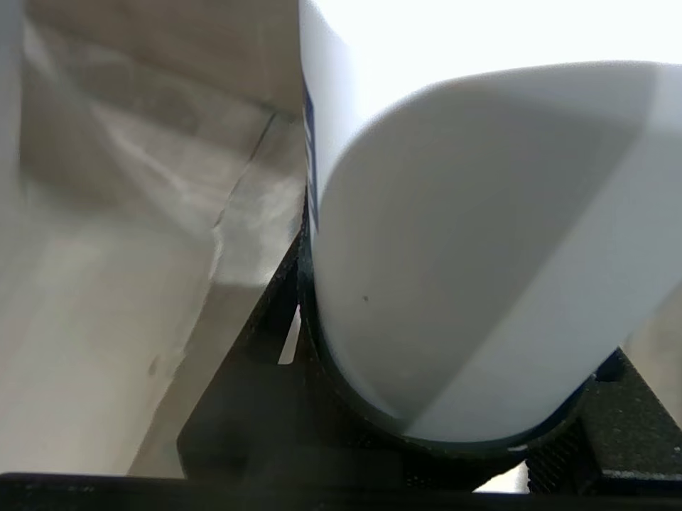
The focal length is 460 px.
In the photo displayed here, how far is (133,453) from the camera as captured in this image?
36.5 centimetres

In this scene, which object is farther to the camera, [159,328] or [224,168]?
[224,168]

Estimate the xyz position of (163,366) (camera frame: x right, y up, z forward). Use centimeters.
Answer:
(-14.2, -8.9, 37.6)

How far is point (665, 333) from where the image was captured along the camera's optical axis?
42.7 cm

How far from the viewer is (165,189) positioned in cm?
45.4

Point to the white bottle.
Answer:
[486, 248]

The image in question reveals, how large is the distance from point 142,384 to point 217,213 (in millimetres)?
171

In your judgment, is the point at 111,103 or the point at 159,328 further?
the point at 111,103

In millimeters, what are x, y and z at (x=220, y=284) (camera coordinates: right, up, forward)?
(-109, -27, 425)

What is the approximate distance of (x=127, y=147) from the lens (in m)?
0.465

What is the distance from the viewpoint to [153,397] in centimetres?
37.3

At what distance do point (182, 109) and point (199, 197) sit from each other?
0.342 feet

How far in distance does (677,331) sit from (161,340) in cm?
48.0

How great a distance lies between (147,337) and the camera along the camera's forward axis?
1.166 feet

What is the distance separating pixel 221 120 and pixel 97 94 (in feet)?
0.409

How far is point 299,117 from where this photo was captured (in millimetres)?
496

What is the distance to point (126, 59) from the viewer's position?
0.496 metres
